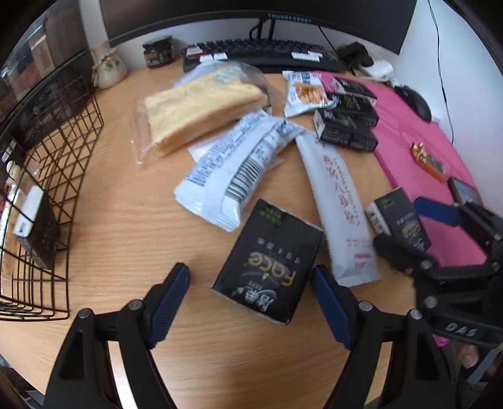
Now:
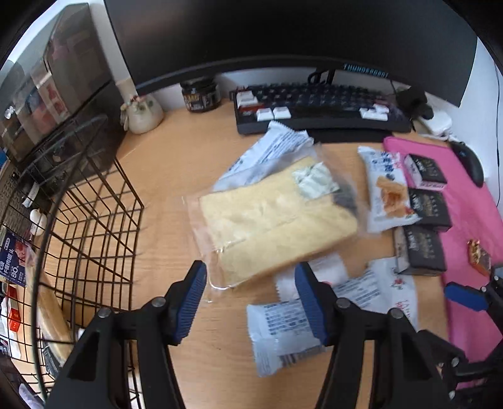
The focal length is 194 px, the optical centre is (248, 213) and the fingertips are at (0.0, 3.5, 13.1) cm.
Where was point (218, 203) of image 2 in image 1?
[156, 97]
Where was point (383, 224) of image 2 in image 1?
[299, 108]
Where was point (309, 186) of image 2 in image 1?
[224, 77]
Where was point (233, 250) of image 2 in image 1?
[162, 118]
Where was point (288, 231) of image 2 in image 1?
[203, 99]
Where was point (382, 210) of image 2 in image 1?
[297, 99]
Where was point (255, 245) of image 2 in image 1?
[178, 111]
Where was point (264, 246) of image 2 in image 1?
[185, 110]
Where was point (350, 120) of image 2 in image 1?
[282, 59]
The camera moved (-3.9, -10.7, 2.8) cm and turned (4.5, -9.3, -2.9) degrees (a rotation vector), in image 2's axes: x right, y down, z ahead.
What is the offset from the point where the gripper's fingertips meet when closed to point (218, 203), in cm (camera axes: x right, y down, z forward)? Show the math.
In image 1: (156, 97)
Lens distortion: too large to triangulate
Depth ≈ 15.7 cm
Right of the camera = (x − centre x) × depth ÷ focal length = (218 − 248) × 15.7 ÷ 194 = -2.4 cm
Down from the camera = (y − centre y) × depth ÷ focal length = (203 − 213) × 15.7 ÷ 194 = -0.8 cm
From the fingertips = (right, down, depth) − fingertips = (-2.4, -0.8, 15.7) − (0.0, 3.5, 13.1) = (-2.4, -4.3, 2.6) cm
Between the fingers? no
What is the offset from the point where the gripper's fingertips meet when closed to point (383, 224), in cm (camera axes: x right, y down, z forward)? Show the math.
In image 1: (299, 108)
Lens distortion: too large to triangulate
Depth ≈ 15.2 cm
Right of the camera ≈ 12.9 cm
Down from the camera ≈ 1.0 cm
From the fingertips = (right, down, depth) − fingertips = (12.9, 1.0, 15.2) − (0.0, 3.5, 13.1) = (12.9, -2.5, 2.1) cm
Between the fingers? no
